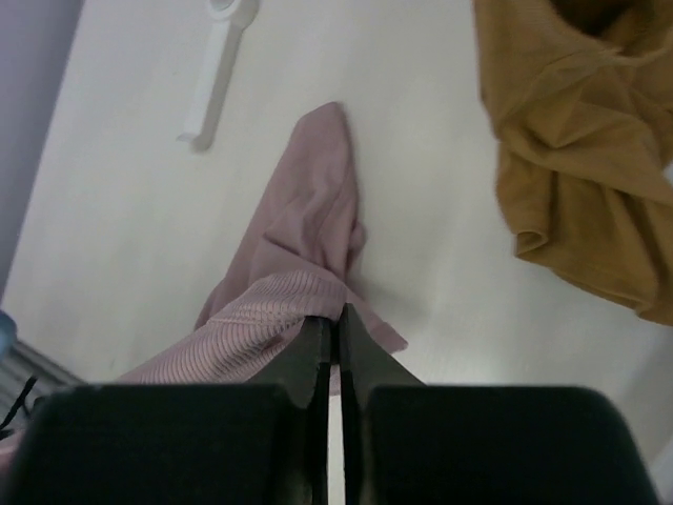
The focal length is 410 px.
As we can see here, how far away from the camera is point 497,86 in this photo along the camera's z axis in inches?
9.06

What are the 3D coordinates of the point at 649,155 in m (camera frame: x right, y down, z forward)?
(0.209, -0.069, 0.276)

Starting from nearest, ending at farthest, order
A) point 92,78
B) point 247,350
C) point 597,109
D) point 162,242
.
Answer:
point 247,350, point 597,109, point 162,242, point 92,78

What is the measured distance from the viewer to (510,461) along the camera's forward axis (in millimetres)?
30

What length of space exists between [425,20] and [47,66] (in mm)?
621

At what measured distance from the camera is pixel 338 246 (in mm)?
389

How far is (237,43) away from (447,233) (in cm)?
34.7

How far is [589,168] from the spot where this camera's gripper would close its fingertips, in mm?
225

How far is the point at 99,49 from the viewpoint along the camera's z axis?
2.022 feet

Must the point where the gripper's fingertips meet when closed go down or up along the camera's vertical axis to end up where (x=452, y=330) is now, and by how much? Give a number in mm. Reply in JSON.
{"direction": "down", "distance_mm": 44}

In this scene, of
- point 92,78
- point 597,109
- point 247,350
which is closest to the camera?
point 247,350

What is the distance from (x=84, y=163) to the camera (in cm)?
60.0

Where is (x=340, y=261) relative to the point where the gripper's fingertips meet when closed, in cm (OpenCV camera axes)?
(0.1, -1.5, 23.6)

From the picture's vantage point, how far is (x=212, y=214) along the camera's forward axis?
48.2cm

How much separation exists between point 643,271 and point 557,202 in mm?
73

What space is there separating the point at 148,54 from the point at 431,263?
493 millimetres

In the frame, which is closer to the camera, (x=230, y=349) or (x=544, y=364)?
(x=230, y=349)

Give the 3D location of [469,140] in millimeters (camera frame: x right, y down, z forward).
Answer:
(114, -103, 364)

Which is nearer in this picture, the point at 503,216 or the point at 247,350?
the point at 247,350

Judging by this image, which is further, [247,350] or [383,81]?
[383,81]

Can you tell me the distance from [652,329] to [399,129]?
0.862ft

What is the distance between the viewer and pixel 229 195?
0.475m

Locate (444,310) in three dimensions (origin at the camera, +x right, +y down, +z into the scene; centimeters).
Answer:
(9.0, 4.7, 35.7)

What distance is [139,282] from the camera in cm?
52.2

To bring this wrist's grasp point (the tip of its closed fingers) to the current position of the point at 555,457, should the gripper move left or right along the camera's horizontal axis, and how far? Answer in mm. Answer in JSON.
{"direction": "right", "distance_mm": 18}

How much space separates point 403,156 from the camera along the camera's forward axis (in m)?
0.390

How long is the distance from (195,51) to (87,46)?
23.7cm
